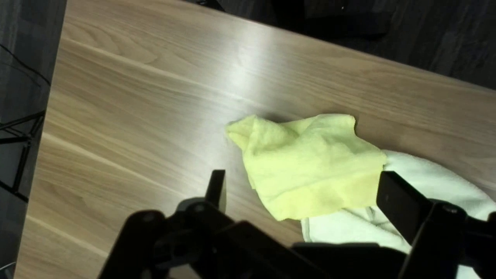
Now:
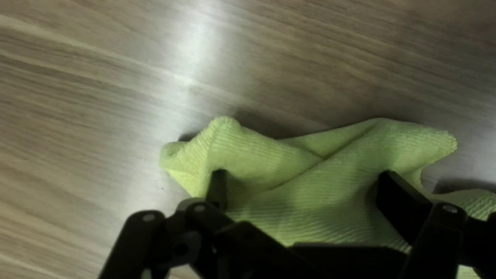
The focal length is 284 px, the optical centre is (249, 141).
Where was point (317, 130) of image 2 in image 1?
[294, 118]
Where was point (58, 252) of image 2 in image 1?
[173, 178]
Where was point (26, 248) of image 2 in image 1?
[159, 176]
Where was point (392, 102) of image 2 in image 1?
[328, 105]
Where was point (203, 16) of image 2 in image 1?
[244, 69]
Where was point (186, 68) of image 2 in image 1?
[236, 91]
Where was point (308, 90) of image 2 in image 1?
[290, 100]
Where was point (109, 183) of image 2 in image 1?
[200, 144]
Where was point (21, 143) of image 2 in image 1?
[162, 125]
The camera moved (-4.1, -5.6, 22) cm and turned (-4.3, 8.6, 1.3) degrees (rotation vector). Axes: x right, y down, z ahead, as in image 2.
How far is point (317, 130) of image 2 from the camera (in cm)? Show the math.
Same point in image 1: (294, 118)
Lens distortion: small
With the camera's turn undone = (294, 118) rotated by (4.3, -8.6, -1.3) degrees = (250, 96)
Parallax in x = 250 − 317 = -67 px
Pixels from centre = 250 − 249 = 1 px
Depth = (focal length × move right − pixels from centre × move ahead) / parallax = (284 × (-4.1) − 1 × 22) / (-67) = (-1164.4 − 22) / (-67) = -1186.4 / (-67) = 17.7 cm
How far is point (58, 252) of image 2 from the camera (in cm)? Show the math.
Same point in image 1: (173, 178)
Lens distortion: small
With the camera's turn undone = (173, 178) rotated by (4.3, -8.6, -1.3) degrees = (126, 160)
Parallax in y = 160 − 252 = -92 px
Pixels from centre = 160 − 141 = 19 px
Depth = (focal length × move down − pixels from centre × move ahead) / parallax = (284 × (-5.6) − 19 × 22) / (-92) = (-1590.4 − 418) / (-92) = -2008.4 / (-92) = 21.8 cm
